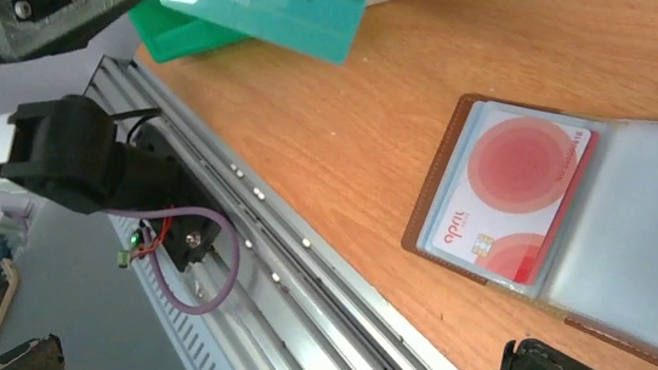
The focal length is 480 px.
Query: Which half of the picture would contain the part of the brown card holder at (618, 339), right or left, after a flip that keeps the left and right edges where they are?
Result: right
Query: When adding a border on one side to centre the green tray at (170, 34), which side is left without a border, right or left?
Result: right
